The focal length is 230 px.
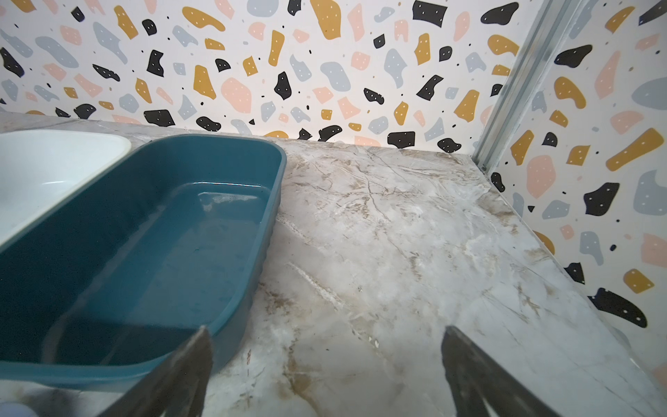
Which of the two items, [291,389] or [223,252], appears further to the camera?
[223,252]

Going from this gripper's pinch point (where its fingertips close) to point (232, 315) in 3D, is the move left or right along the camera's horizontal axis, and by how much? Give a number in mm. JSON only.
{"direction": "left", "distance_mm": 54}

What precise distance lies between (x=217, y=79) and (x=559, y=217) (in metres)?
0.573

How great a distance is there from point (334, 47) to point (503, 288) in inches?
15.45

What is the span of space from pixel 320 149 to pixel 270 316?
303mm

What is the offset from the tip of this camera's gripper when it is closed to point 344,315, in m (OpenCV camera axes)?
(0.013, 0.036, 0.106)

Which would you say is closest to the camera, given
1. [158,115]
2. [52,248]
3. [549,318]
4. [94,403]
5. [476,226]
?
[94,403]

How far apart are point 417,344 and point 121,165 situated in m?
0.305

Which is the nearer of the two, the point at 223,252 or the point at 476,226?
the point at 223,252

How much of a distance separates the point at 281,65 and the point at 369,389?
0.439 m

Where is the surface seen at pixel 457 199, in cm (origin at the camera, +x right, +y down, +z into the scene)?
(18.8, -1.0, 34.1)

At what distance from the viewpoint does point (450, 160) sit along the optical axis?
43.7cm

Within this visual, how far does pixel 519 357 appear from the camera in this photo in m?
0.186

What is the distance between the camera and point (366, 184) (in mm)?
354

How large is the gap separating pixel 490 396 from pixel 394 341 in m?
0.130

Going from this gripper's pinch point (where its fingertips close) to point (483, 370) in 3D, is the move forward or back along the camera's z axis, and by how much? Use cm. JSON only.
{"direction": "back", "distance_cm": 2.4}

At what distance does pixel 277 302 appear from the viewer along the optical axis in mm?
205

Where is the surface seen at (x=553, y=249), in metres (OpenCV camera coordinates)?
(0.303, 0.053, 0.315)

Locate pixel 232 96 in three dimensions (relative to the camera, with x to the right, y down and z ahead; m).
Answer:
(-0.181, -0.196, 0.441)

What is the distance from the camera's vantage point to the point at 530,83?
367 millimetres

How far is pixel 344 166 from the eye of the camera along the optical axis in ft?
1.284

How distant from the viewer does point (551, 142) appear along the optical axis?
33.1cm

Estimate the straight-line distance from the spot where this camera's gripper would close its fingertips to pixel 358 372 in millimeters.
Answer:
100

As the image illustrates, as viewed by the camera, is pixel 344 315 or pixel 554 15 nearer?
pixel 344 315

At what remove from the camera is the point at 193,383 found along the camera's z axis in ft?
0.272

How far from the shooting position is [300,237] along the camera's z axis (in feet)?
0.863

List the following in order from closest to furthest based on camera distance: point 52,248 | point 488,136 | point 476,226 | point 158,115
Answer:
point 52,248
point 476,226
point 488,136
point 158,115
